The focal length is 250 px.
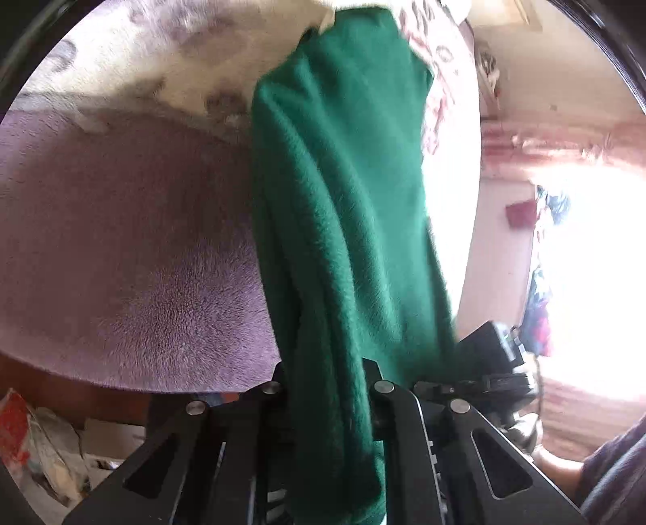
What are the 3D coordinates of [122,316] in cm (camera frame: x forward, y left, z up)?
(16.3, 18.3, -3.9)

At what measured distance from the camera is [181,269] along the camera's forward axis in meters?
0.203

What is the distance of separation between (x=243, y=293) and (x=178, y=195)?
11.8cm

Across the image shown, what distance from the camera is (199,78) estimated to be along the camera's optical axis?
17.2cm

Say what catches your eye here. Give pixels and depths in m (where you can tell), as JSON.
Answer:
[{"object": "purple fluffy blanket", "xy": [121, 242], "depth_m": 0.166}, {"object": "dark green fleece garment", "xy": [339, 194]}, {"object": "white patterned blanket", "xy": [161, 52]}]

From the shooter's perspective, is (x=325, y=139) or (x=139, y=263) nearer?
(x=325, y=139)

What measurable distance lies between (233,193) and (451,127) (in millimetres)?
660

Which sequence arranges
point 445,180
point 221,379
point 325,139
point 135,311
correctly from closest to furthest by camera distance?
point 325,139
point 135,311
point 221,379
point 445,180

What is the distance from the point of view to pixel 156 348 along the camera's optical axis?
0.585 ft

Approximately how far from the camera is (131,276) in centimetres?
17.5

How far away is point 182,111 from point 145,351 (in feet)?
0.761

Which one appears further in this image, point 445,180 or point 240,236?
point 445,180

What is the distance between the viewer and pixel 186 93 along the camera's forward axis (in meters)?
0.170

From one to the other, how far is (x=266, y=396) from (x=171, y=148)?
231 mm

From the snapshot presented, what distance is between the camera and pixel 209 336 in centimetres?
21.6

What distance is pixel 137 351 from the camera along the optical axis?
16.5 centimetres

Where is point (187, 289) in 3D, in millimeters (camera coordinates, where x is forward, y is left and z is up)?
(205, 130, -15)

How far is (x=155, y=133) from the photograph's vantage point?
16.4 cm
